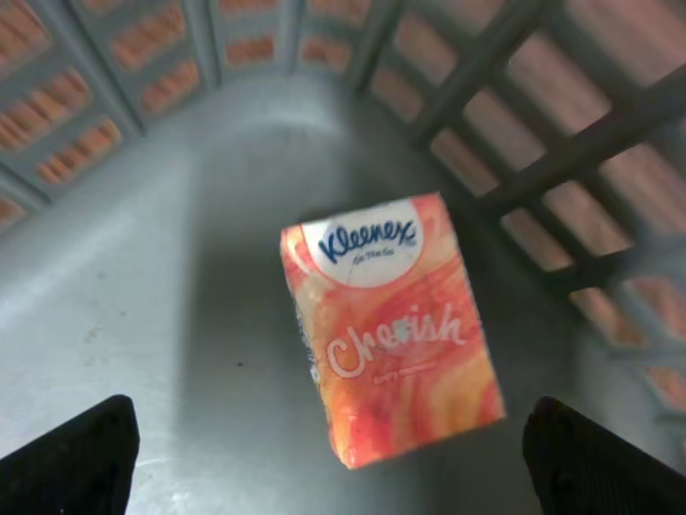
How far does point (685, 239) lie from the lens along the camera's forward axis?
11.6cm

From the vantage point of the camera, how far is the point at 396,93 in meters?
0.16

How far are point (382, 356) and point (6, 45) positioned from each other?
0.12m

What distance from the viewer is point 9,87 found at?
3.86 inches

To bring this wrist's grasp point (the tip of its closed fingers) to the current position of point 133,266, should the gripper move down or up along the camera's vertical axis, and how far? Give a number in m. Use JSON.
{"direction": "up", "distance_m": 0.031}

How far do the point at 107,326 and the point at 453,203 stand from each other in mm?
125

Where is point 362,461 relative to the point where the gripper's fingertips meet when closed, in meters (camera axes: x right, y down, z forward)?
(0.009, 0.023, 0.035)

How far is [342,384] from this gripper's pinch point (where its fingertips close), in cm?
3.6

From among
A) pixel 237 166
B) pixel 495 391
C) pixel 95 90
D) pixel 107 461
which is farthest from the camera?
pixel 237 166

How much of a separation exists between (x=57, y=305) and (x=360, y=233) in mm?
99

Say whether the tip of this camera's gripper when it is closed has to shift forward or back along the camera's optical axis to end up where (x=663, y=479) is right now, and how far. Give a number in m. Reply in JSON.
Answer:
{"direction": "back", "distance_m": 0.032}

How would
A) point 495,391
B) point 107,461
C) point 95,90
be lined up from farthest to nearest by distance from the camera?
point 495,391 → point 95,90 → point 107,461

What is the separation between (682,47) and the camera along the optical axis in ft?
0.29

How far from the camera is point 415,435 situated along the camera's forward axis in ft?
0.44

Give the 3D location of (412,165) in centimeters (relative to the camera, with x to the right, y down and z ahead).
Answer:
(2.5, -3.4, 17.0)

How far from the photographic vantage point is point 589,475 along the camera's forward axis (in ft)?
0.25

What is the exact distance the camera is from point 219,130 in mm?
161

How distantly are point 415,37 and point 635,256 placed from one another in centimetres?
8.9

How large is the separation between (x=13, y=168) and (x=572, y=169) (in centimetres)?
14.8

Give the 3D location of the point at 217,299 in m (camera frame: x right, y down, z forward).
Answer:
(-0.042, 0.014, 0.155)

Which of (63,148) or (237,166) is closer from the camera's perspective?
(63,148)

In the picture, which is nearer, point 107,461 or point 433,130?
point 107,461

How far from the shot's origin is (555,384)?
16.8 centimetres

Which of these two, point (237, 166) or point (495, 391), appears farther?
point (237, 166)

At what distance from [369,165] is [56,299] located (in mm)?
114

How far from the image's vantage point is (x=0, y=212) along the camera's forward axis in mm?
125

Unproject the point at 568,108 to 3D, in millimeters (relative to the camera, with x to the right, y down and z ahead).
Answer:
(56, -37, 116)
